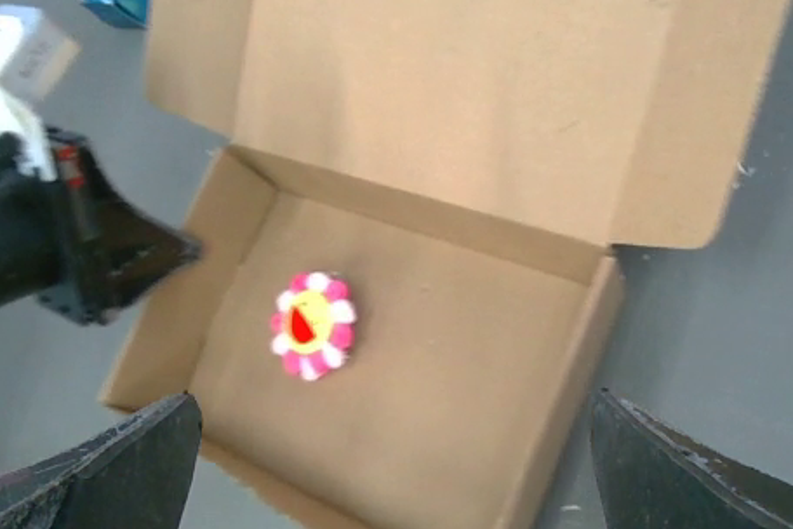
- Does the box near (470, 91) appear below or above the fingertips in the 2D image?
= above
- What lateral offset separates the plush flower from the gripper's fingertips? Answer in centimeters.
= left 5.7
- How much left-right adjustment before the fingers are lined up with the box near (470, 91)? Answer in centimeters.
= right 3.6
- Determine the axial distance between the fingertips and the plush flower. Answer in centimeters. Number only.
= 18.9
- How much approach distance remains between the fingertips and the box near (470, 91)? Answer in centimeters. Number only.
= 23.5
